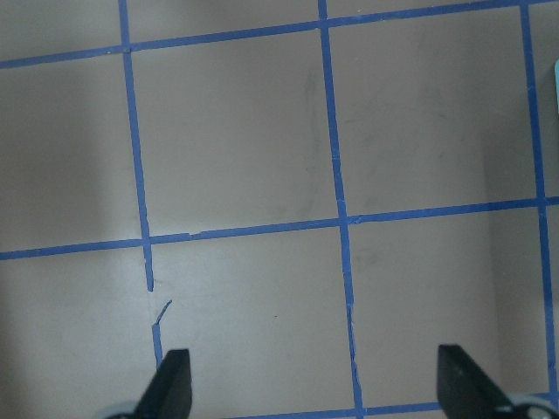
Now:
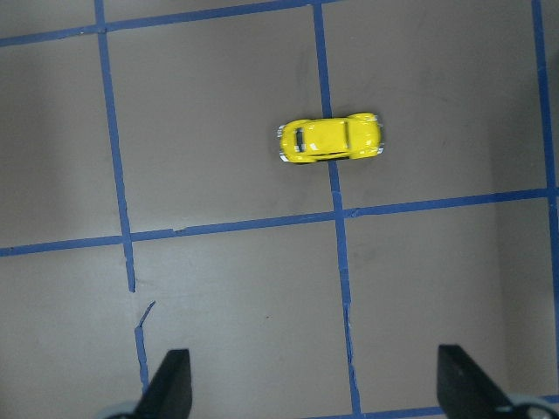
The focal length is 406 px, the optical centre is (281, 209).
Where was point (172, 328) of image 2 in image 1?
[187, 326]
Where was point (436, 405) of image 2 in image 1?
[435, 401]
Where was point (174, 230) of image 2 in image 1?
[190, 234]
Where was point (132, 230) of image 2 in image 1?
[151, 234]
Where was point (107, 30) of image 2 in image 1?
[132, 50]
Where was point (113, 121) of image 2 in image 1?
[136, 133]
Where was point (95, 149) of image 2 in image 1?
[119, 159]
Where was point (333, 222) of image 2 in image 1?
[337, 228]
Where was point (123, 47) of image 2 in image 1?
[146, 66]
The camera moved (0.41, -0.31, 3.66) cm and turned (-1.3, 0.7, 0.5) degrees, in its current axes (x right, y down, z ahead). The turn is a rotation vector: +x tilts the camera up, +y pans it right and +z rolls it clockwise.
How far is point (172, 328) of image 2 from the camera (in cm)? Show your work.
In image 1: (187, 326)
Lens distortion: small
Without the rotation = (187, 326) rotated by (1.3, -0.7, -0.5) degrees = (183, 317)
Parallax in x = 183 − 172 = 11 px
Pixels from centre = 183 − 281 = -98 px
Depth = (focal length × move right − pixels from centre × move ahead) ÷ parallax = (406 × 0.41 − (-98) × 3.66) ÷ 11 = (166.46 − (-358.68)) ÷ 11 = 525.14 ÷ 11 = 47.7 cm
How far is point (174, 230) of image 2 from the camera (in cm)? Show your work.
In image 1: (190, 234)
Lens distortion: small
Without the rotation = (190, 234) rotated by (1.3, -0.7, -0.5) degrees = (185, 226)
Parallax in x = 185 − 174 = 11 px
Pixels from centre = 185 − 281 = -96 px
Depth = (focal length × move right − pixels from centre × move ahead) ÷ parallax = (406 × 0.41 − (-96) × 3.66) ÷ 11 = (166.46 − (-351.36)) ÷ 11 = 517.82 ÷ 11 = 47.1 cm
